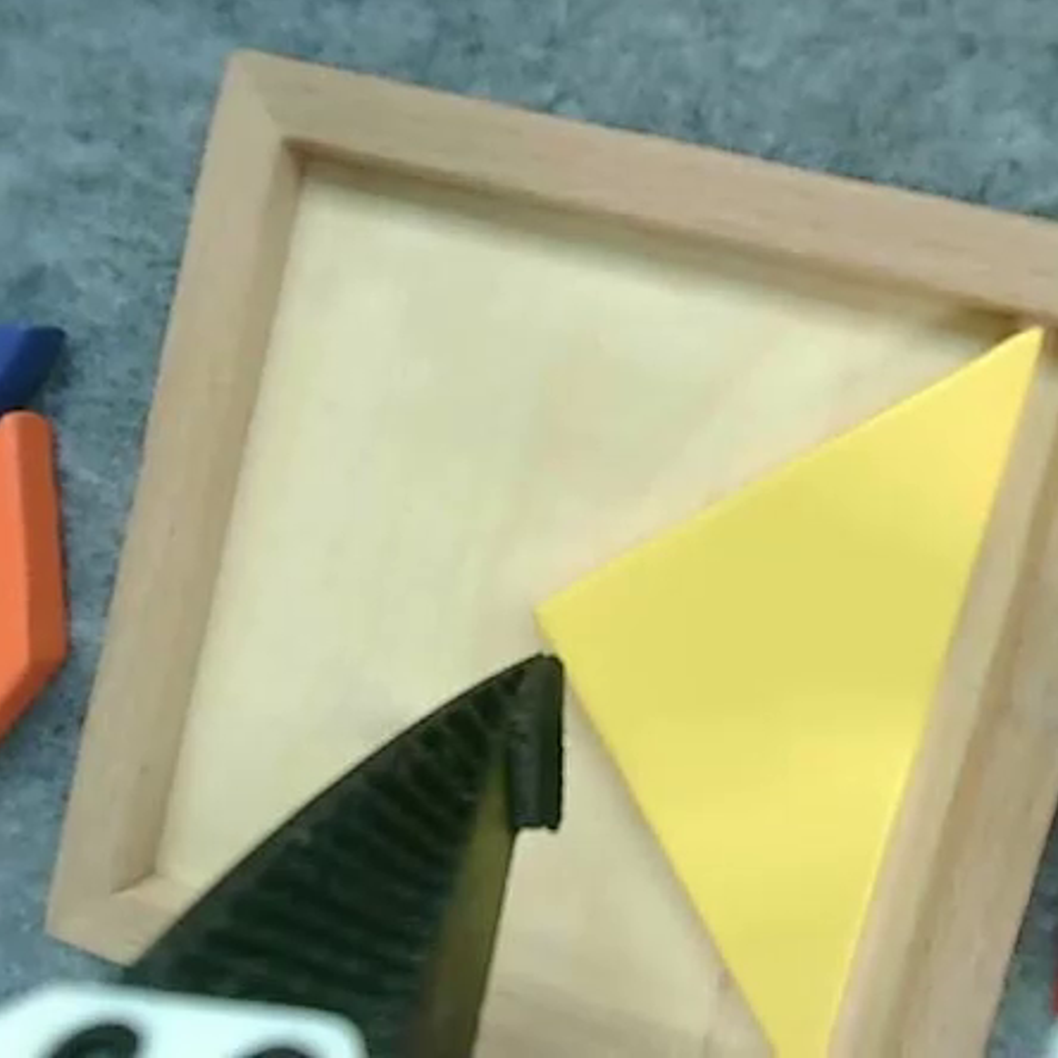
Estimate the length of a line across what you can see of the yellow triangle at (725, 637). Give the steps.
True size ≈ 4.4 cm
Opposite edges: (568, 589), (931, 700)
Size in pixels = √((931 - 568)² + (700 - 589)²) = 380 px
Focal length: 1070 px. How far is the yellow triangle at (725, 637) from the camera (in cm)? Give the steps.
Depth = focal length · true size / size in pixels = 1070 · 4.4 / 380 = 12.4 cm
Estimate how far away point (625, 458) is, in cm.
13.5
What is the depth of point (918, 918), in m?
0.126
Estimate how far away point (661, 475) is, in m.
0.134
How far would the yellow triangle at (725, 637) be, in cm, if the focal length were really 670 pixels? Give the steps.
Depth = focal length · true size / size in pixels = 670 · 4.4 / 380 = 7.8 cm
